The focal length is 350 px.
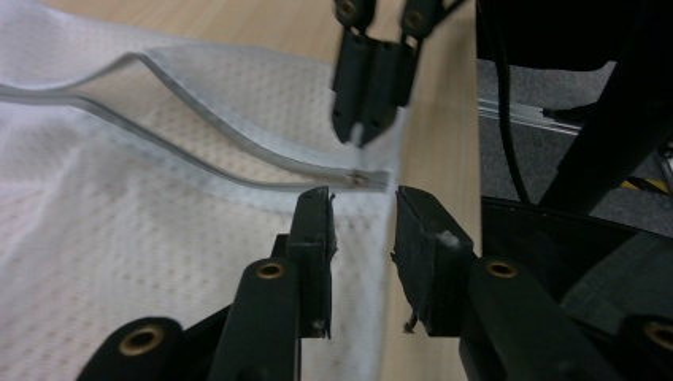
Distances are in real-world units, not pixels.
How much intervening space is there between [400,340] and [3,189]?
0.19 meters

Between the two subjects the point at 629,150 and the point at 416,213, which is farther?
the point at 629,150

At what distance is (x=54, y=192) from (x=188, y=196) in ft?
0.20

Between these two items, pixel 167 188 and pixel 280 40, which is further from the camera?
pixel 280 40

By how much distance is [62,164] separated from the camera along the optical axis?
6.71 inches

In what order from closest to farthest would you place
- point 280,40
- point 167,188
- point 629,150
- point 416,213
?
1. point 416,213
2. point 167,188
3. point 280,40
4. point 629,150

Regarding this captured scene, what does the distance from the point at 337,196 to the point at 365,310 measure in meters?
0.06

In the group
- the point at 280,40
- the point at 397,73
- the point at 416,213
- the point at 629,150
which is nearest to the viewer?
the point at 416,213

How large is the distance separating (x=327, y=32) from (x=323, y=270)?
0.742ft

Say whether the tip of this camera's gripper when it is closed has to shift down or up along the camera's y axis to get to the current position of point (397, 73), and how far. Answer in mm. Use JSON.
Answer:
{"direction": "up", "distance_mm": 51}

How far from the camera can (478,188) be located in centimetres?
19.0

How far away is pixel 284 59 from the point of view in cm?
21.8

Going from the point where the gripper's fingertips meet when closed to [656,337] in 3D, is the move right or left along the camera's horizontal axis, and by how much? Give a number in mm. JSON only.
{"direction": "right", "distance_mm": 41}

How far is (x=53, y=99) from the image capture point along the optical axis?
19.3 cm

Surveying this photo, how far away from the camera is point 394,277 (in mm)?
158

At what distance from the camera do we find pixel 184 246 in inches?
6.09

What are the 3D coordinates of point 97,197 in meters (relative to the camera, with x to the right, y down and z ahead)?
(-0.114, 0.003, 0.163)

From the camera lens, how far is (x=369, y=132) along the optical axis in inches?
5.48

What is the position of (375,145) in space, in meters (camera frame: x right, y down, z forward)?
(0.022, -0.026, 0.196)

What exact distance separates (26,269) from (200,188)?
0.08 meters

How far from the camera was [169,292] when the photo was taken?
14.3 cm

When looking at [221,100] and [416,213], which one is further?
[221,100]

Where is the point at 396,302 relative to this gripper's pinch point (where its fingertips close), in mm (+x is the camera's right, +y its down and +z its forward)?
(17, 42, 38)

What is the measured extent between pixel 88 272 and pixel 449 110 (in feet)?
0.69

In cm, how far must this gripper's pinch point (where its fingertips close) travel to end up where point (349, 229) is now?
5.5

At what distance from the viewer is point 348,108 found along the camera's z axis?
0.14 metres

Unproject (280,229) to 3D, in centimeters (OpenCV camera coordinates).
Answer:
(-2.7, 1.8, 16.4)
